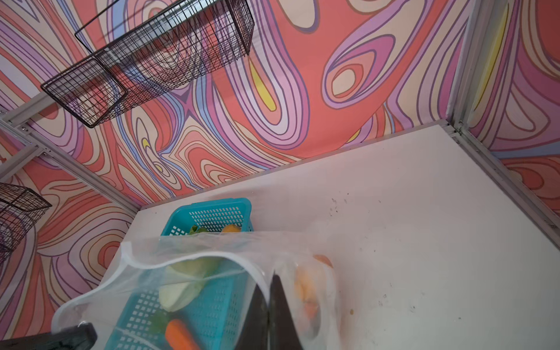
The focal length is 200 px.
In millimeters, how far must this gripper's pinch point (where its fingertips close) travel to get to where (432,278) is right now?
386

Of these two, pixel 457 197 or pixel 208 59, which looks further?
pixel 208 59

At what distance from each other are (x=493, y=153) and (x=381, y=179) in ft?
0.82

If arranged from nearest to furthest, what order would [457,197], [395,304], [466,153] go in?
[395,304] → [457,197] → [466,153]

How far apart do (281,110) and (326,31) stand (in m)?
0.20

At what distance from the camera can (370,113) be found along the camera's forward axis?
549mm

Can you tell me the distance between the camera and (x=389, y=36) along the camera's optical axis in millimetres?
429

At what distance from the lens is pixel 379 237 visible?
40.5cm

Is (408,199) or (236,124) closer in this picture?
(408,199)

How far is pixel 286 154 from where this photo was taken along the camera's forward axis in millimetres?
661

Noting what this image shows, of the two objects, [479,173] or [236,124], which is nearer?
[479,173]

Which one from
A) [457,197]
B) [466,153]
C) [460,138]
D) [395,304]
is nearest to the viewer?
[395,304]

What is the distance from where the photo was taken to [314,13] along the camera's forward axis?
1.350 ft

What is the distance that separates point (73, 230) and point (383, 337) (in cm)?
94.6

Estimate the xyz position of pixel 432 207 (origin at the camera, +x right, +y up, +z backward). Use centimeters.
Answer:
(33.6, -6.4, -40.0)

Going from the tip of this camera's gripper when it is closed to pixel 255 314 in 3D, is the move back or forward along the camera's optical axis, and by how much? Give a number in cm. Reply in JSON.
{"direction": "back", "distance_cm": 2.5}

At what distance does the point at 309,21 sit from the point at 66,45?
58.6 centimetres

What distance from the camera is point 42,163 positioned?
0.65 meters

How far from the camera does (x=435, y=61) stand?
0.45m

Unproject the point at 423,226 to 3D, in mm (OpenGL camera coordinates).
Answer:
(307, -96, -385)

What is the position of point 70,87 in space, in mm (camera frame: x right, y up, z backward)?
(-506, 209, -500)

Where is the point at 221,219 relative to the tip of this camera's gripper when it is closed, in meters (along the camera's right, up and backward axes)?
(-0.129, -0.066, -0.448)

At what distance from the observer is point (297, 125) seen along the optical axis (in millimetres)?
590

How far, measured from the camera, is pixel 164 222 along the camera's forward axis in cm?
73.6

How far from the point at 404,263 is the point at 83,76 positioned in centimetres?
81.5

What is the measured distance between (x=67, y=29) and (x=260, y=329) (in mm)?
713

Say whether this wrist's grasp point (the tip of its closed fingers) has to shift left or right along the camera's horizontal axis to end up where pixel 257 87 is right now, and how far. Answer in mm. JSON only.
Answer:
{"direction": "left", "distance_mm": 28}
